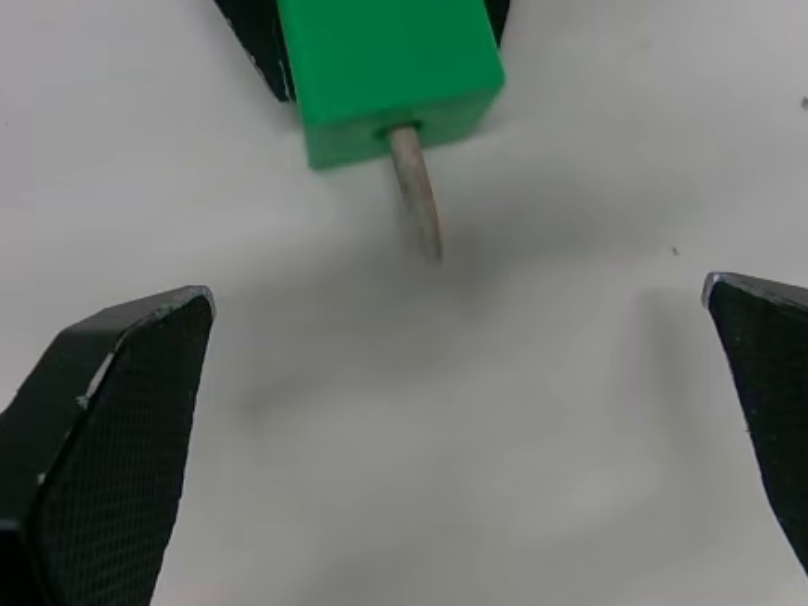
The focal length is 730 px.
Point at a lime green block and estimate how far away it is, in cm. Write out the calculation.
Position in the image: (388, 37)
Opposite edges: (287, 50), (484, 12)
Size in the image = sqrt((484 - 287)^2 + (50 - 12)^2) = 201 px
Physical size: about 2.8 cm
Distance = focal length * physical size / size in the image = 730 * 2.8 / 201 = 10.2 cm
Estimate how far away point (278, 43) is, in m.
0.11
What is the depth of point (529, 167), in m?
0.13
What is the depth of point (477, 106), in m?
0.11
